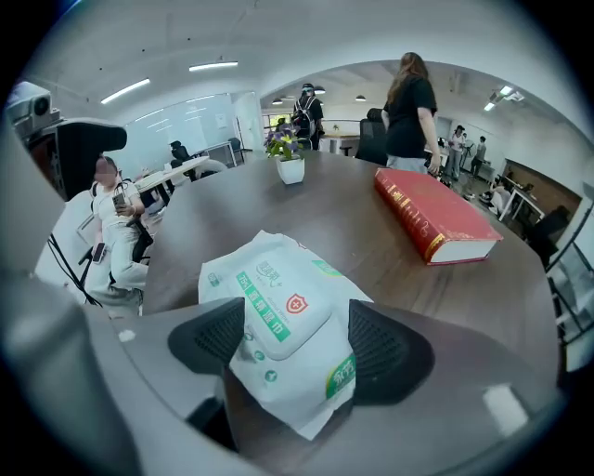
the spot at pixel (x=329, y=217) vs the pack located at (x=269, y=287) depth delta: 13.9 centimetres.
depth to the spot at pixel (x=375, y=157): 148.4 centimetres.
the spot at pixel (x=375, y=157) distance from the pack located at (x=269, y=287): 195.1 centimetres.
lens-to-spot at pixel (x=209, y=198) distance: 38.9 centimetres.
